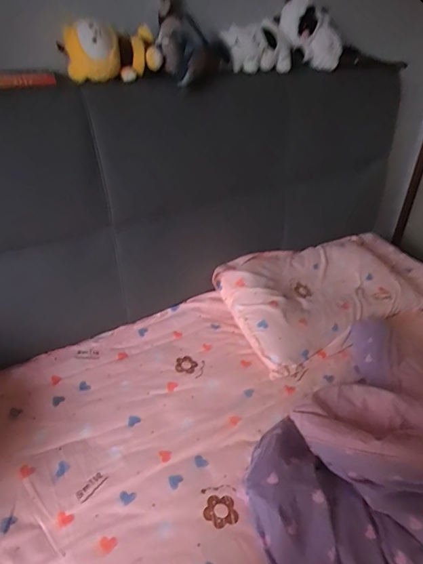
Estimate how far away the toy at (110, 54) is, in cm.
94.8
